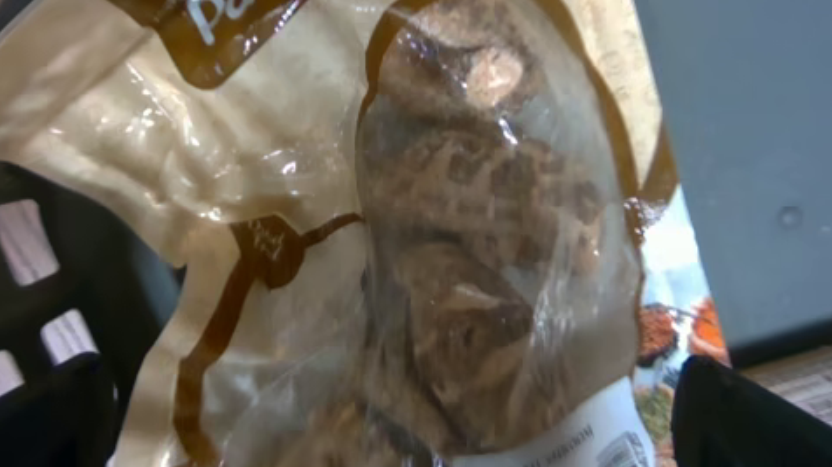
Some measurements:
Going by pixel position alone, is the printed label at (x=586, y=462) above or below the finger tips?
Below
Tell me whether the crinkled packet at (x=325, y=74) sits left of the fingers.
Yes
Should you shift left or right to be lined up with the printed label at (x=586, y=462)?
Right
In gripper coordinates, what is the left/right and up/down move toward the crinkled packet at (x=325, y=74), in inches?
Left by 0.5 in, up by 1.5 in
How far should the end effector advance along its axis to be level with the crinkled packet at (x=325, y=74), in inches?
2.1 in
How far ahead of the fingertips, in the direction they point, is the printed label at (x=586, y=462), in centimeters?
0.8 cm
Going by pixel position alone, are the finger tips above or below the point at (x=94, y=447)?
Above
